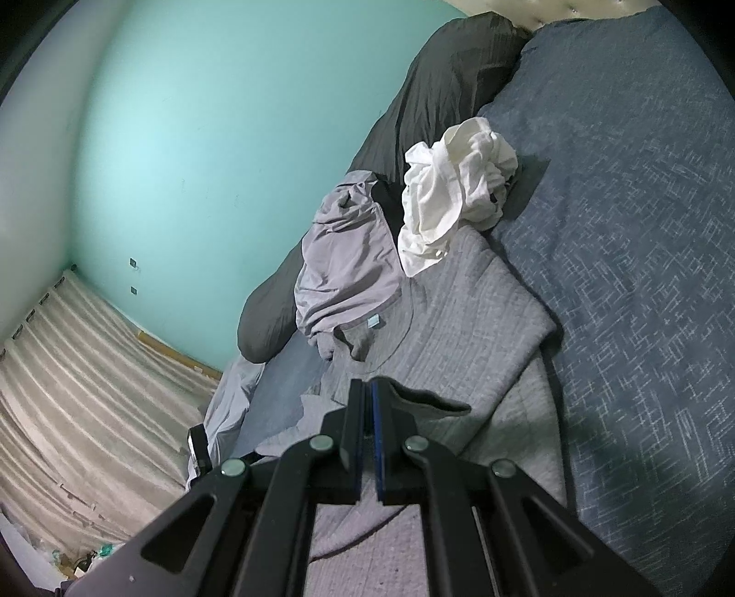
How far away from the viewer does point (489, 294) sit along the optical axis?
0.839ft

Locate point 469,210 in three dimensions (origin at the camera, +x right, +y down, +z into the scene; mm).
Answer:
(129, -132, 319)

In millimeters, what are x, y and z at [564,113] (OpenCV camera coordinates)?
(312, -318, 271)

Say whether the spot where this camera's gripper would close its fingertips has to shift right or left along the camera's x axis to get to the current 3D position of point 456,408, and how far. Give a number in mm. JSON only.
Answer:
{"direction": "right", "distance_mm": 46}

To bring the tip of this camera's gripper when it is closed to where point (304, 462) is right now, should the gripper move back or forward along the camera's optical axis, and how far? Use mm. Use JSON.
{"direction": "back", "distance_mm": 59}

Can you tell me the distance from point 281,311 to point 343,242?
0.653 m

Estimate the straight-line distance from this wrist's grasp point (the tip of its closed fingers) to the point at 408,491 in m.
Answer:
0.066

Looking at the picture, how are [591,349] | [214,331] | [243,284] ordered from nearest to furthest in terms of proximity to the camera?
[591,349] → [243,284] → [214,331]

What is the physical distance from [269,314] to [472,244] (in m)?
1.045

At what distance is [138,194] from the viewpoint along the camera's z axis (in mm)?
1143

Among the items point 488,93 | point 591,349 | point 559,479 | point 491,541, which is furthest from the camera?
point 488,93

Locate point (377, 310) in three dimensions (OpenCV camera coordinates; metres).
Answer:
(0.021, -0.010, 0.517)

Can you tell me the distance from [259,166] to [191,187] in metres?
0.420

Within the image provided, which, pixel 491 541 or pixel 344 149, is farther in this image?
pixel 344 149

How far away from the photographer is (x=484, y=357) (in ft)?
0.768

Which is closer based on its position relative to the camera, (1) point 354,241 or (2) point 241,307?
(1) point 354,241

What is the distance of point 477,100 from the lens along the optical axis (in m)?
0.582

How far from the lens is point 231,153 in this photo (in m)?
1.032

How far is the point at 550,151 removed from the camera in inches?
11.24

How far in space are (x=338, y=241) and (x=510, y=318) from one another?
448 millimetres

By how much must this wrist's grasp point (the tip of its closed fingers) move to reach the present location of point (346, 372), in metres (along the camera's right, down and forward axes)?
(-0.034, 0.060, 0.343)

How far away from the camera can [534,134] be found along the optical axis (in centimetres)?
33.6

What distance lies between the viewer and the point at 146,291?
5.238 ft

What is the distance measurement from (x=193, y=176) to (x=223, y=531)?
1.533 m

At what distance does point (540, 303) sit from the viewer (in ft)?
0.731

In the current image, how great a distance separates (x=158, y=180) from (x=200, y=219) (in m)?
0.372

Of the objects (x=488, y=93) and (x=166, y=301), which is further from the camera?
(x=166, y=301)
